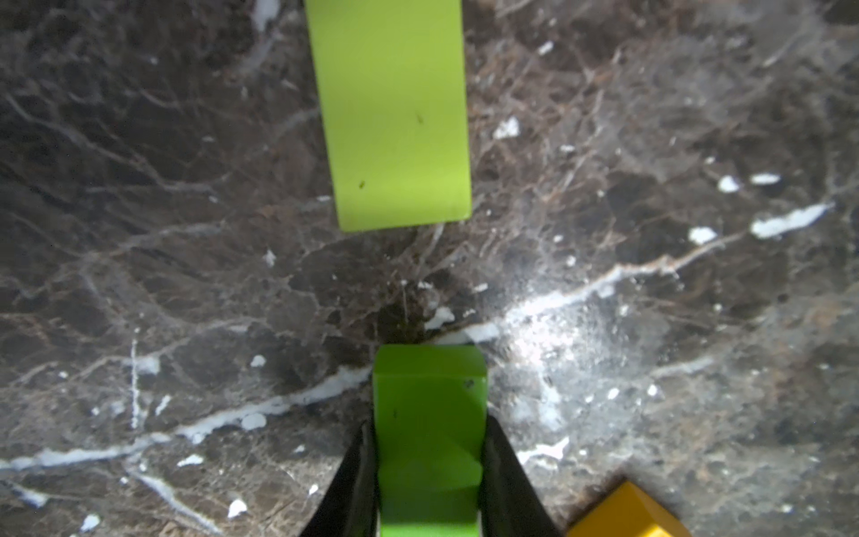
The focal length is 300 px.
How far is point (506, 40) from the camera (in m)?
0.071
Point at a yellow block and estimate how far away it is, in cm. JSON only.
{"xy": [627, 515], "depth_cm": 9.4}
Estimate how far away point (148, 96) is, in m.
0.075
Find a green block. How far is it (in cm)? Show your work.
Pixel: (389, 58)
Edges: (322, 116), (466, 102)
Size in pixels = sqrt((466 - 322)**2 + (116 - 102)**2) = 145 px
Physical size ~ 3.0 cm
Depth = focal length * physical size / size in pixels = 300 * 3.0 / 145 = 6.2 cm
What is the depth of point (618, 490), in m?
0.101
